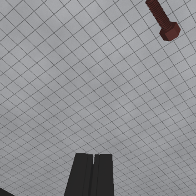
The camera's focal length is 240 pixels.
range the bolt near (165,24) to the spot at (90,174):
19.9 centimetres
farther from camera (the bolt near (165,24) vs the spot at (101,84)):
The spot at (101,84)
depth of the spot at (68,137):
38.1 centimetres
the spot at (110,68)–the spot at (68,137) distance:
14.4 centimetres
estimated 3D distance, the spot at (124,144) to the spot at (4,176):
23.5 centimetres
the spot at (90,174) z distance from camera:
10.1 centimetres
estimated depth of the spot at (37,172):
44.0 centimetres
